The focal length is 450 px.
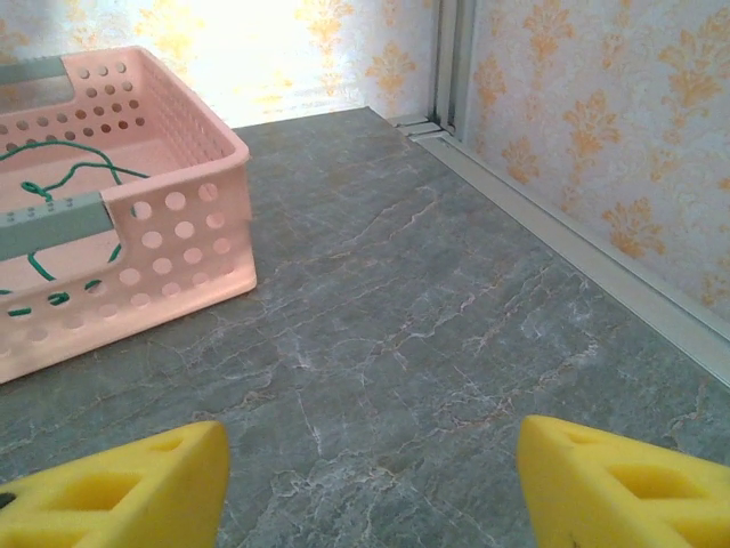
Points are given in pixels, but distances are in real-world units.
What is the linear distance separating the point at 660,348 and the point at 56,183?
0.436m

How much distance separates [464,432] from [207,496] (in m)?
0.123

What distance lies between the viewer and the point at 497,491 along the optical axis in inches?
6.38

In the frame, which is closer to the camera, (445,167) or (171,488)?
(171,488)

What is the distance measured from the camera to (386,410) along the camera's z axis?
0.625ft

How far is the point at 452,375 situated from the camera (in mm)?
205

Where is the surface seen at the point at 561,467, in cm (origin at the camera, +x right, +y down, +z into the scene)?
(3.2, 3.3, 7.4)

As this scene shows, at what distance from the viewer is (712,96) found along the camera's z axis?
26.9cm

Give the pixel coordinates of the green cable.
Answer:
(75, 170)

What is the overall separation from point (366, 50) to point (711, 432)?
1.452ft

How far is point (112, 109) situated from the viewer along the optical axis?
398 mm

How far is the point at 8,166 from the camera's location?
373 mm

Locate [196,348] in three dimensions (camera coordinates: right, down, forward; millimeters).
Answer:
(-86, 39, 220)

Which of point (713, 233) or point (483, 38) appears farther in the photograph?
point (483, 38)

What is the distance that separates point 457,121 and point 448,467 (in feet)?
1.408

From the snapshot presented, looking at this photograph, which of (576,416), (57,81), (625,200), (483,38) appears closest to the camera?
(576,416)

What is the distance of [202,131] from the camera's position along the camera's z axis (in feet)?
0.859

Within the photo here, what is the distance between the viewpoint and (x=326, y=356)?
21.5 centimetres
